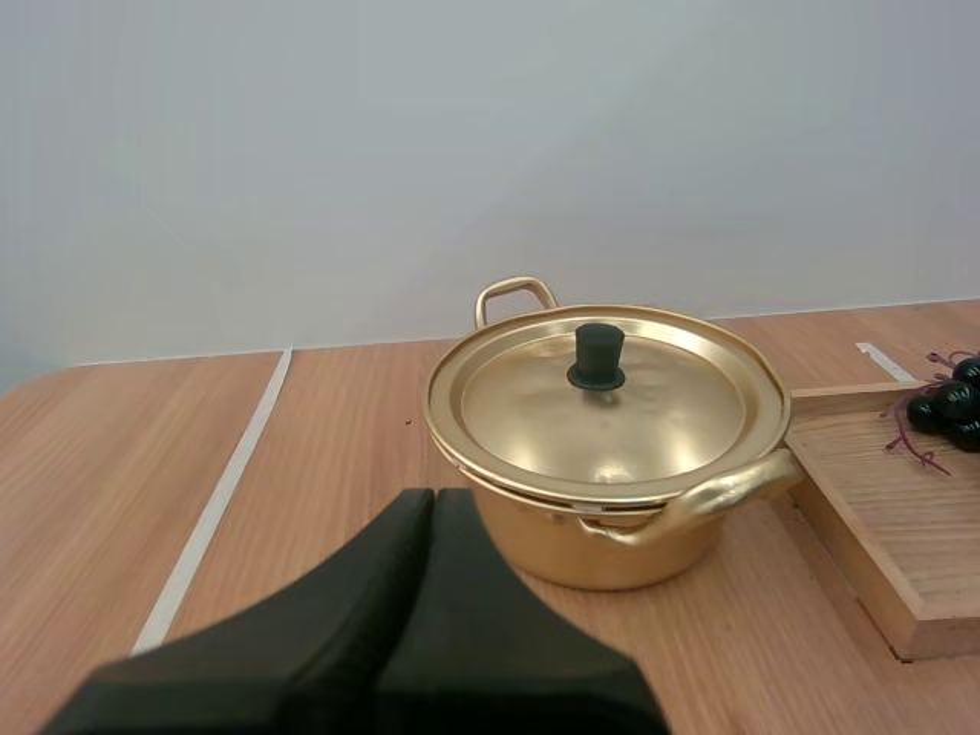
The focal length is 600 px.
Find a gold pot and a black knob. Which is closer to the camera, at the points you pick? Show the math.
Gold pot: pixel (613, 461), depth: about 23.7 cm
Black knob: pixel (597, 357), depth: about 27.2 cm
Depths: 23.7 < 27.2
Closer: gold pot
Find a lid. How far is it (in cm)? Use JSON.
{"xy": [605, 401], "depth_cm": 26.8}
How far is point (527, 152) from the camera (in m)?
0.426
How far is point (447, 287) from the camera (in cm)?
47.7
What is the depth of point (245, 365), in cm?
48.1
